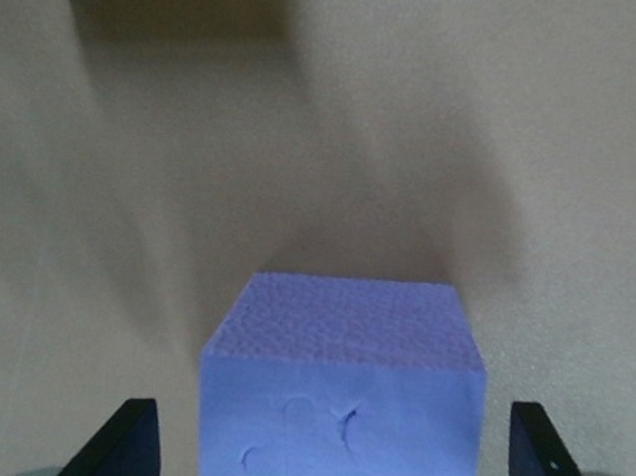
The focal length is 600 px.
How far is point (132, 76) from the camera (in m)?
0.174
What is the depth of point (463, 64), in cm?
17.2
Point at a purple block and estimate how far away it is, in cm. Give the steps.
Position in the image: (344, 387)
Endpoints: (202, 422), (481, 427)
Apparent span = √((481 − 202)² + (427 − 422)²) = 279 px
True span ≈ 5.8 cm
Depth = focal length × true span ÷ apparent span = 600 × 5.8 ÷ 279 = 12.5 cm
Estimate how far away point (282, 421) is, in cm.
12.5
